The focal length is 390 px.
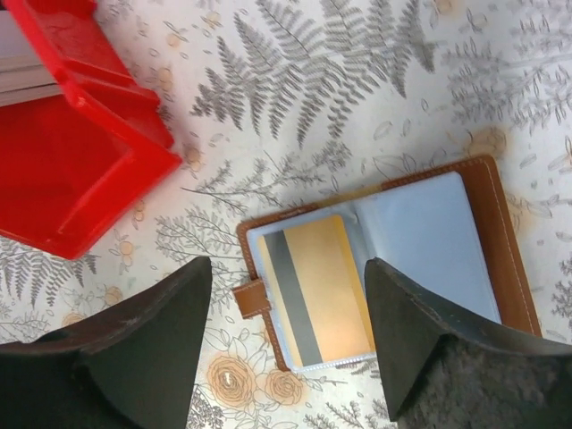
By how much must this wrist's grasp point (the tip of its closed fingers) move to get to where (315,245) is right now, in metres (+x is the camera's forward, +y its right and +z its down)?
(0.080, 0.017, -0.002)

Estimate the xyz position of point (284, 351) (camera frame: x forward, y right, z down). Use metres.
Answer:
(0.240, -0.001, 0.086)

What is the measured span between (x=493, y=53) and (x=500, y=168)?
0.196 ft

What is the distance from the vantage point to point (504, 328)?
79 millimetres

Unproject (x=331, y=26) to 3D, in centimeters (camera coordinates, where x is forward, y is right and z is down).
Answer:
(22.6, 2.6, -11.0)

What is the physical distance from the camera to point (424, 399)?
3.25 inches

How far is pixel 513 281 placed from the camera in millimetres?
203

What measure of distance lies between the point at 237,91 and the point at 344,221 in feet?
0.359

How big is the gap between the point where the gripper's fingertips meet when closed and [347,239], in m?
0.083

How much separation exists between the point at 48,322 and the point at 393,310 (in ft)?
1.116

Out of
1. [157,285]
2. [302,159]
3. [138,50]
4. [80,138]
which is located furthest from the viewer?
[80,138]

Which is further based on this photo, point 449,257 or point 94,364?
point 449,257

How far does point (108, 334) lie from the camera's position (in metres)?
0.075

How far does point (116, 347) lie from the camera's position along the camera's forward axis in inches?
2.72

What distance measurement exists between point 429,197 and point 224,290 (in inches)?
5.96

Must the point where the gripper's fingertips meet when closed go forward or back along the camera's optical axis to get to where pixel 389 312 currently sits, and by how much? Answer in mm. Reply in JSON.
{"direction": "back", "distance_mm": 37}

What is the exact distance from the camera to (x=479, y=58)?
0.201 metres

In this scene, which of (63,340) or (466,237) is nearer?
(63,340)

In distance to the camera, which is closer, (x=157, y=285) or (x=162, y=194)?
(x=157, y=285)

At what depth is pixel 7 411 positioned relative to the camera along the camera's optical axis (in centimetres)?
4.8

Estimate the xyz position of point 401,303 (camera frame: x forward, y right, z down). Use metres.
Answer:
(0.099, 0.030, 0.023)

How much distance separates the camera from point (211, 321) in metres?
0.278

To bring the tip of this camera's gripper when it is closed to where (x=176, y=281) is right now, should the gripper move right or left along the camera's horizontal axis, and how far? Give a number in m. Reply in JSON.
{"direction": "left", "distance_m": 0.033}

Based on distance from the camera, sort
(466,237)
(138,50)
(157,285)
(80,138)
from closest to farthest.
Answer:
1. (157,285)
2. (466,237)
3. (138,50)
4. (80,138)

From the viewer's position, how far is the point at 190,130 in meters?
0.267

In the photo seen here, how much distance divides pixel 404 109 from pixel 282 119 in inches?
2.88

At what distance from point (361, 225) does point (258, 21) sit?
14.2cm
